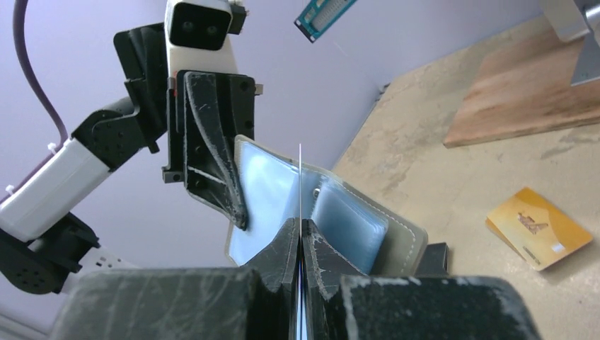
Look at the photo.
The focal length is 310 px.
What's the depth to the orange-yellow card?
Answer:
The camera is 0.317 metres from the orange-yellow card.
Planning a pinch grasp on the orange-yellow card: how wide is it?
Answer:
Roughly 0.060 metres.
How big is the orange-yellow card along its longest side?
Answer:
Around 0.087 metres, longest side.
